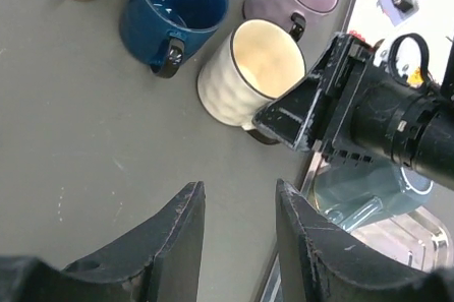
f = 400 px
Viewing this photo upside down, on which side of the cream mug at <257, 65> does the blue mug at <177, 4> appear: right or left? right
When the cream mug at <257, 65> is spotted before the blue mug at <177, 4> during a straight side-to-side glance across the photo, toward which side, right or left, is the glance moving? left
